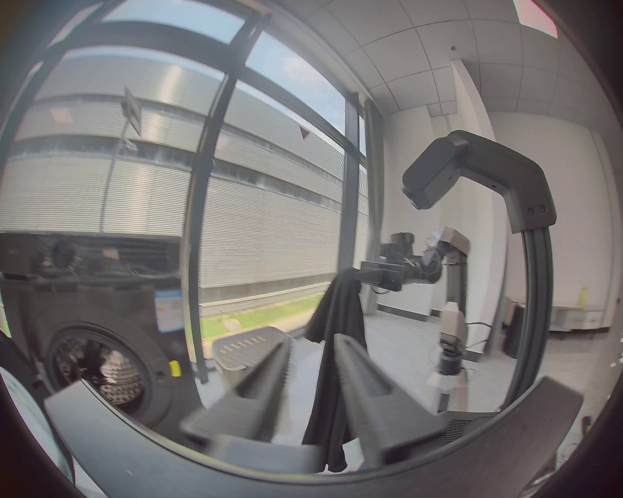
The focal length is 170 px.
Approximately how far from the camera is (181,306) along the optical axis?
351mm

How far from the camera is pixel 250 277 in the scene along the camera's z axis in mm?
1081

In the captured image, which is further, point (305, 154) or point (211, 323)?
point (305, 154)

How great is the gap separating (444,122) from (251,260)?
304.5cm

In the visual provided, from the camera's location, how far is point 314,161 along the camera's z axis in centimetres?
144.3

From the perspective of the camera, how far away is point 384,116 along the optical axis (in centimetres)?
212.0

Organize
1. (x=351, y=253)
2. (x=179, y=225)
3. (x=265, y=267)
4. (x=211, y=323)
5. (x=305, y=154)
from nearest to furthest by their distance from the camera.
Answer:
(x=179, y=225) → (x=211, y=323) → (x=265, y=267) → (x=305, y=154) → (x=351, y=253)

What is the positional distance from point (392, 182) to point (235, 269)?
2204 millimetres

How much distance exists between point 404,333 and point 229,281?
1.74m

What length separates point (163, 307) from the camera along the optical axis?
0.32m

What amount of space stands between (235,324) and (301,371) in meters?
0.53

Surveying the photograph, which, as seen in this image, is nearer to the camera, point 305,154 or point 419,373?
point 419,373

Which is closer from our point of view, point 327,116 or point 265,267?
point 265,267

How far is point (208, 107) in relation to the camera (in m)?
0.74

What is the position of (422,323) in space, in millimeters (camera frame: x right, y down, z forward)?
(1392, 934, 1775)

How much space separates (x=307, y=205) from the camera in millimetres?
1432

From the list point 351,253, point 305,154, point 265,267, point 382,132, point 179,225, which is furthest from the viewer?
point 382,132

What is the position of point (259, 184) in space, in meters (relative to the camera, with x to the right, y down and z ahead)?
(-0.344, -0.426, 1.063)

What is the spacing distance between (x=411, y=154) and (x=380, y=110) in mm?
903

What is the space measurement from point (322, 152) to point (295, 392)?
1.93 metres

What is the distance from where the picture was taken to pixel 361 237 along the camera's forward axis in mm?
2033

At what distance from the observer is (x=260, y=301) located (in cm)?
115.1

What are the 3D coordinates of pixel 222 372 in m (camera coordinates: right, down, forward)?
(-0.349, 0.491, 0.528)
